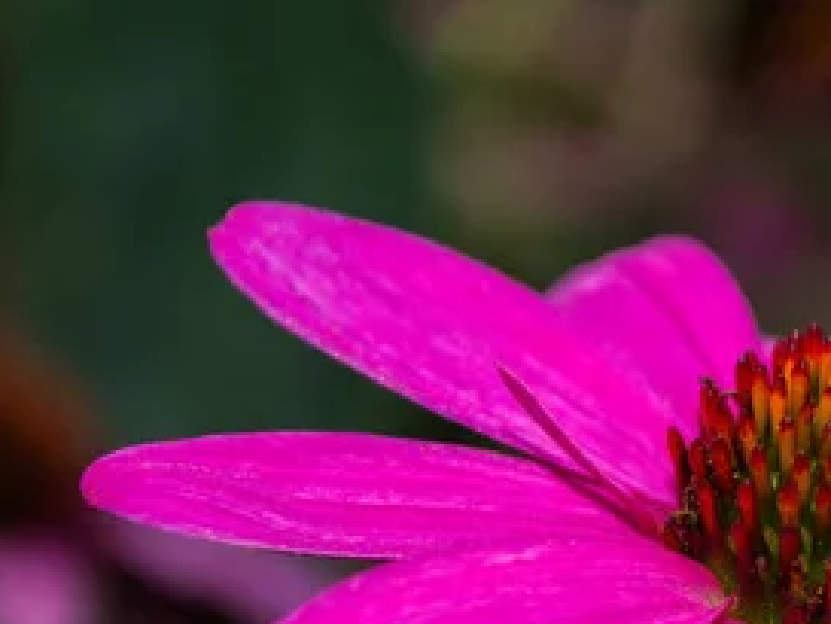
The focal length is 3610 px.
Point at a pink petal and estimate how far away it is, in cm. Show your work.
Position in the image: (339, 494)
Edge pixels: (83, 482), (625, 531)
Span in pixels = sqrt((625 - 83)^2 + (531 - 482)^2) = 544 px
Physical span: about 3.5 cm
Depth = focal length * physical span / span in pixels = 3610 * 3.5 / 544 = 23.2 cm
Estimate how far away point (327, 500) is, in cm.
23.0
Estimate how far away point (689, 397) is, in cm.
26.3
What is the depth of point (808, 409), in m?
0.262
